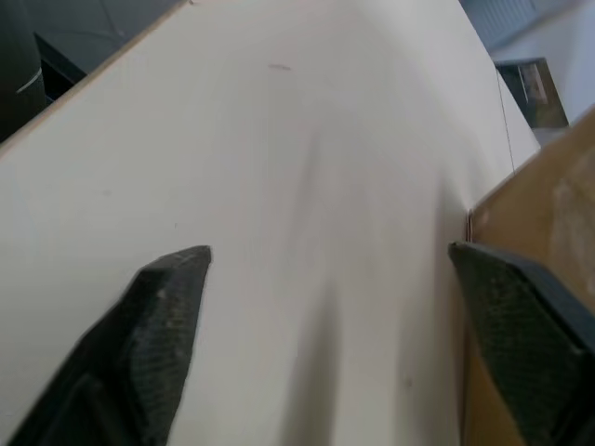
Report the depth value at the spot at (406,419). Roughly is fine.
6 in.
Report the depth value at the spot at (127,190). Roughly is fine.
4 in.
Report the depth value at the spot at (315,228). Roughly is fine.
6 in.
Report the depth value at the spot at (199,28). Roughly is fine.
6 in.
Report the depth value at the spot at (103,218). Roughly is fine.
4 in.
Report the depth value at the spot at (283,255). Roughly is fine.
6 in.
